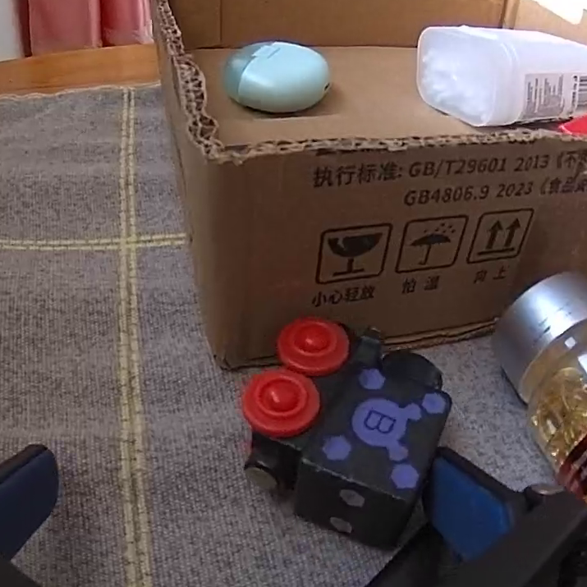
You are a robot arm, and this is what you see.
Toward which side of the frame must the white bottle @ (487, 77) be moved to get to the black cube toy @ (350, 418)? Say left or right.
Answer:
left
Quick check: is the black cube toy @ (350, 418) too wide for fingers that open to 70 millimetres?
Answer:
no
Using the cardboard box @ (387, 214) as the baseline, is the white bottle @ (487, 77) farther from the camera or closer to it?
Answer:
farther
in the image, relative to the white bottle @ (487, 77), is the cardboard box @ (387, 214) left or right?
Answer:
left
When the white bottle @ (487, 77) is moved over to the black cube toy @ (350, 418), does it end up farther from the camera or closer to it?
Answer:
closer
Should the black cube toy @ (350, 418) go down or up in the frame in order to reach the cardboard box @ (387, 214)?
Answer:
up
